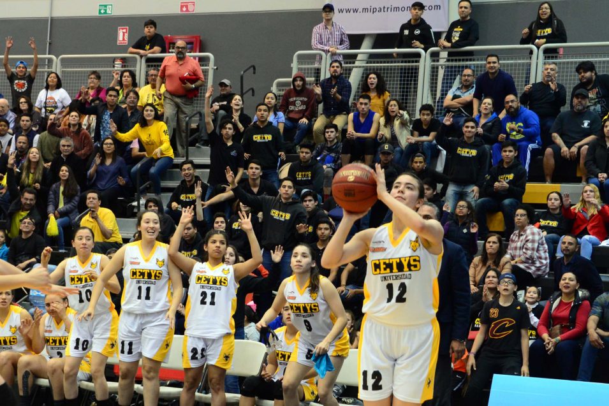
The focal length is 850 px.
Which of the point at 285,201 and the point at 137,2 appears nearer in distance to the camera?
the point at 285,201

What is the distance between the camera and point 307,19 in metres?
17.7

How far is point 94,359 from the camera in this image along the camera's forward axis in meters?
8.91

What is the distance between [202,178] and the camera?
14609mm

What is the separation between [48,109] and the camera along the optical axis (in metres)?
15.9

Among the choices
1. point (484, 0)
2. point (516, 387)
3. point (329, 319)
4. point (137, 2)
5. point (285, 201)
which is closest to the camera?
point (516, 387)

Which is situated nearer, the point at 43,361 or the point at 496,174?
the point at 43,361

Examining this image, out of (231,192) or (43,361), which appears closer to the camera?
(43,361)

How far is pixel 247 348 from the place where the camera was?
365 inches

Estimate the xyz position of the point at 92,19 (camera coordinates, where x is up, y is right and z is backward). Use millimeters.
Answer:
(4165, -4815, -19219)

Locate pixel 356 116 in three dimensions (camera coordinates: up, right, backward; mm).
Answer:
(1359, 819, -13281)

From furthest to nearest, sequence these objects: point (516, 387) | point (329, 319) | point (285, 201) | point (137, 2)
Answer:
point (137, 2)
point (285, 201)
point (329, 319)
point (516, 387)

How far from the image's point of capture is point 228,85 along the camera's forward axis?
592 inches

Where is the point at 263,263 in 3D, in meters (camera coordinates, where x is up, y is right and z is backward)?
(-0.82, -0.55, -11.48)

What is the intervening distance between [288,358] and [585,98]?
642 centimetres

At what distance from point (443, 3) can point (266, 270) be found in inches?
270

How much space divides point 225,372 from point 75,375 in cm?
164

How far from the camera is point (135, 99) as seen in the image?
48.3ft

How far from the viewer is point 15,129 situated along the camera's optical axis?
15273mm

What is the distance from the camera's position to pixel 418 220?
5.53 metres

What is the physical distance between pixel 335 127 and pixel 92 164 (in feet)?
13.2

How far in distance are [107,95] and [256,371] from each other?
729 centimetres

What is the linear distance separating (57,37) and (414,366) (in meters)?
15.9
